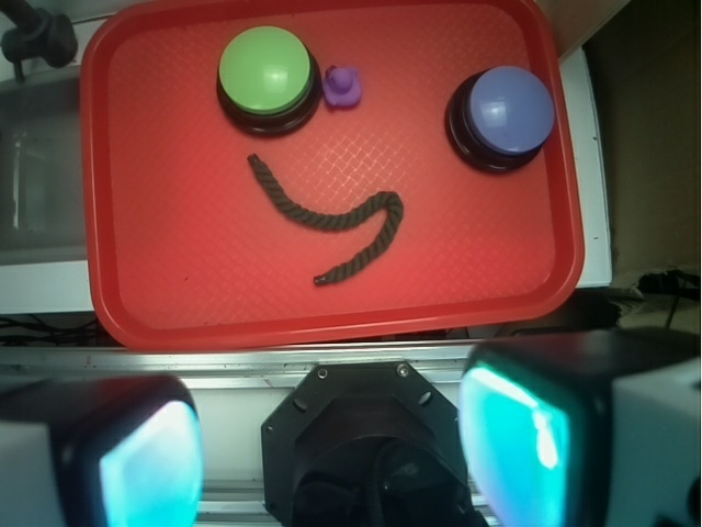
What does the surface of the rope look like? It has a twisted, spiralling strand pattern along its length.
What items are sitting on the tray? Two round buttons, a toy duck and a rope
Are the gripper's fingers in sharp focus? No, they look blurry
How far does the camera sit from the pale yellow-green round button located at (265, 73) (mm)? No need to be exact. 266
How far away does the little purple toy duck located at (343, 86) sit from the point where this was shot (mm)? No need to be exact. 280
